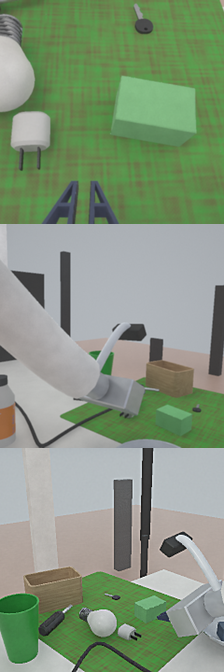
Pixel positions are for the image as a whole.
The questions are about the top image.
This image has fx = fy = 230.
1. Relative to my gripper, is the block on the left or the right?
I'd say right.
2. How far do the fingertips need to slide left or right to match up with the charger? A rough figure will do.
It's 4 centimetres to the left.
3. gripper pushed 10 centimetres where it points... still short of the block? Return a boolean.
false
4. You're looking through the wrist camera. How would you move to aim straight at the key? A rough figure will do.
5 centimetres to the right and 6 centimetres up to line up with the key.
5. Depth to the key, please. A rough figure will do.
That's 25 centimetres.
